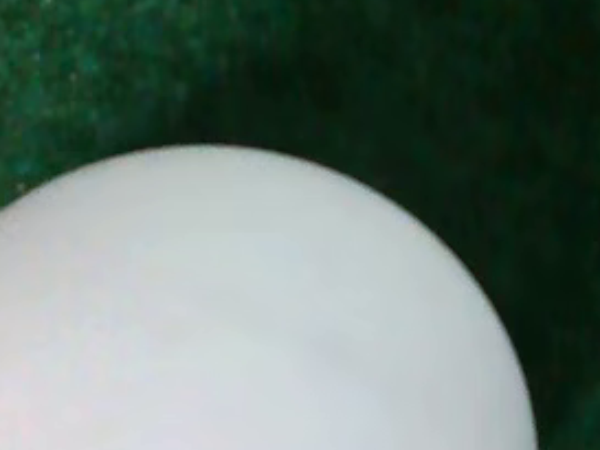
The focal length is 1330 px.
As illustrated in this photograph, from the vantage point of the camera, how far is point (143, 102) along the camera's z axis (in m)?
0.164

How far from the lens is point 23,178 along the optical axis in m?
0.165

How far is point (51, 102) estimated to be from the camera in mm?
165

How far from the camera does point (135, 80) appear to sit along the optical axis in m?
0.164
